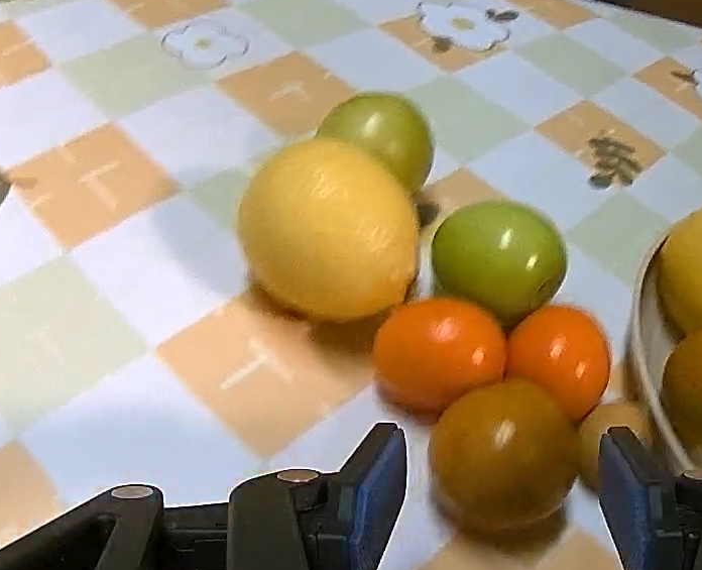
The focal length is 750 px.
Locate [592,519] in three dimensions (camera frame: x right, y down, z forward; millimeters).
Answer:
(76, 77, 228)

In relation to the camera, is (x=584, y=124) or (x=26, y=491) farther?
(x=584, y=124)

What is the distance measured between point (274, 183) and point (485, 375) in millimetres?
89

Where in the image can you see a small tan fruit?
[609, 419]

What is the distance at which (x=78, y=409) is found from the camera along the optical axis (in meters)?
0.226

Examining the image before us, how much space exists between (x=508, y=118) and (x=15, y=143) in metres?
0.235

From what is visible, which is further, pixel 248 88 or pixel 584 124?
pixel 584 124

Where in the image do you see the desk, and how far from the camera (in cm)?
(12,228), 26.6 cm

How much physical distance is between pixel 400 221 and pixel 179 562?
159 millimetres

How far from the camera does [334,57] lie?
375mm

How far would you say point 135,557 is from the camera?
0.272 feet

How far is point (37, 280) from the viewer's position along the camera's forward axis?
25.4 cm

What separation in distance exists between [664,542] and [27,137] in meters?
0.291

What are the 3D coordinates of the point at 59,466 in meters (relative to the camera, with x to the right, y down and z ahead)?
(-0.090, 0.054, 0.212)

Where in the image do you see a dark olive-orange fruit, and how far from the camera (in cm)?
[503,452], 20.0 cm

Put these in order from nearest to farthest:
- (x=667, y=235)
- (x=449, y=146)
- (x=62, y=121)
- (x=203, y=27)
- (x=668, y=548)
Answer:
(x=668, y=548)
(x=667, y=235)
(x=62, y=121)
(x=449, y=146)
(x=203, y=27)

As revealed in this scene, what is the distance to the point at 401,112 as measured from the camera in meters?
0.281

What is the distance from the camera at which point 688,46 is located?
1.545ft

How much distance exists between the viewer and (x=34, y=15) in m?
0.359

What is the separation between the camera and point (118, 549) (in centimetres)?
8.6
